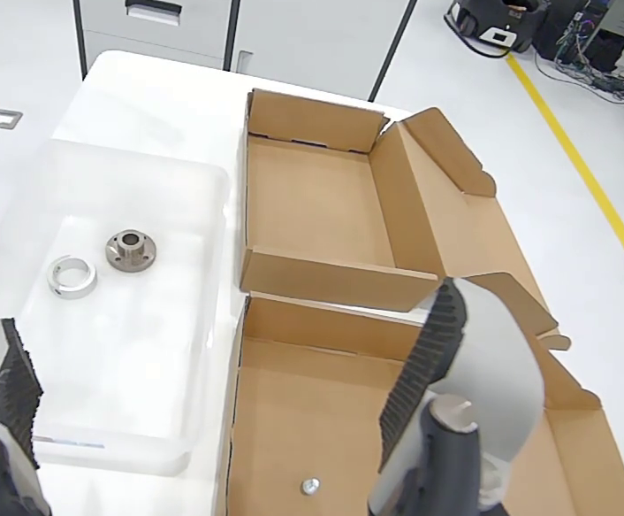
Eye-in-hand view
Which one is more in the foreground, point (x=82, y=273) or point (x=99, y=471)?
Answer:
Point (x=99, y=471).
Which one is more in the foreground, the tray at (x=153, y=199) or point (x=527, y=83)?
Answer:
The tray at (x=153, y=199).
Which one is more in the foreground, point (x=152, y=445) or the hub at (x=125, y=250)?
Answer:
Point (x=152, y=445).
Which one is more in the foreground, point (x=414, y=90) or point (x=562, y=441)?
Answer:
Point (x=562, y=441).
